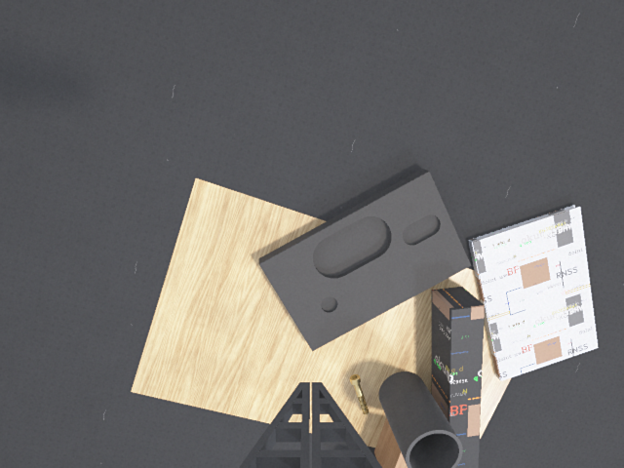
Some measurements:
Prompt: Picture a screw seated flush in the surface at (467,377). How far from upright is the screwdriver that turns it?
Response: 0°.

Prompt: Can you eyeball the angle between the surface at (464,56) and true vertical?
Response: 90°.

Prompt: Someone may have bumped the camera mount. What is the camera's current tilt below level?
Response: 73°.

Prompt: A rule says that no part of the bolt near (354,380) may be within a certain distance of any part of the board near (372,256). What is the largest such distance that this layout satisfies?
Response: 6 cm.

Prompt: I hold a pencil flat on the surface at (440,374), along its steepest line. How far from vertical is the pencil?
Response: 0°.

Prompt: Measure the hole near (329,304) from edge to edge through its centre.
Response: 2 cm.

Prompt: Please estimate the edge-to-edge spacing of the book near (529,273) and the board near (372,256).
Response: 1 cm.

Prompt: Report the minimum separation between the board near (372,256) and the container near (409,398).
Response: 9 cm.

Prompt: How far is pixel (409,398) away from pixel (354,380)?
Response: 6 cm.

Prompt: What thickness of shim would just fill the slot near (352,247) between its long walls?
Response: 5 cm.

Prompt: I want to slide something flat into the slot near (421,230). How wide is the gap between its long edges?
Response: 2 cm.

